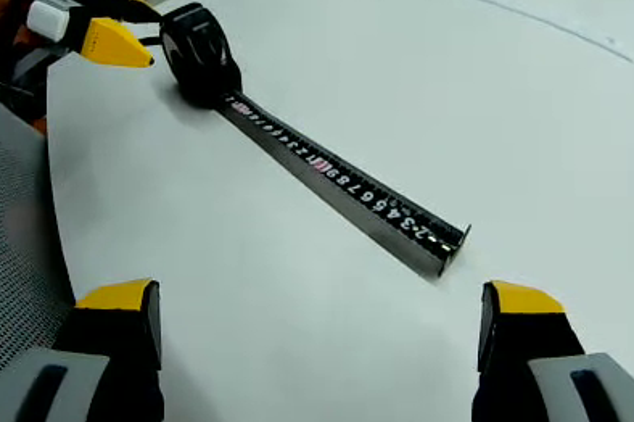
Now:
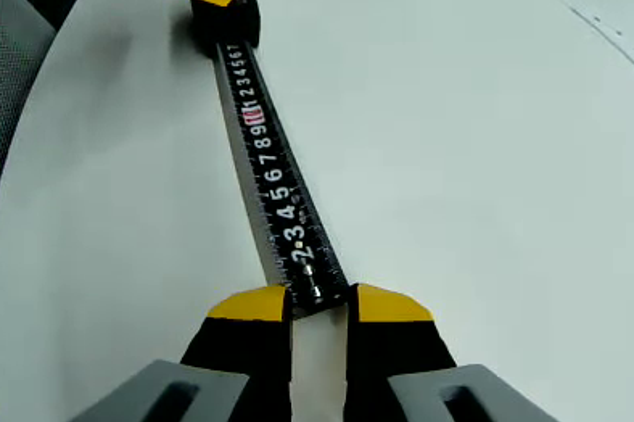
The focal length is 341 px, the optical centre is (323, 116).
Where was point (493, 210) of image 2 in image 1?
[445, 129]
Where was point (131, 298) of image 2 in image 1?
[246, 275]
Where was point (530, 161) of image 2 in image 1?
[456, 96]
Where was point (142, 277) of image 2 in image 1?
[247, 257]
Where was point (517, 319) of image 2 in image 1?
[494, 178]
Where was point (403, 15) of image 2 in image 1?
[330, 39]
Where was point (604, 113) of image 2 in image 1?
[498, 51]
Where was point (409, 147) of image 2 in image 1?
[376, 114]
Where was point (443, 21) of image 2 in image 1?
[360, 34]
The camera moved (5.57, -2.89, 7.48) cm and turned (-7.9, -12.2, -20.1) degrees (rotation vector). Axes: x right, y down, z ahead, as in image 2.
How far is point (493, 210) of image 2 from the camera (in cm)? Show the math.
In image 1: (445, 129)
Lens distortion: too large to triangulate
Depth by eye ≈ 15.1 cm
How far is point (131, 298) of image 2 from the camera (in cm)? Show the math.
In image 1: (246, 275)
Lens distortion: too large to triangulate
Depth by eye ≈ 11.6 cm
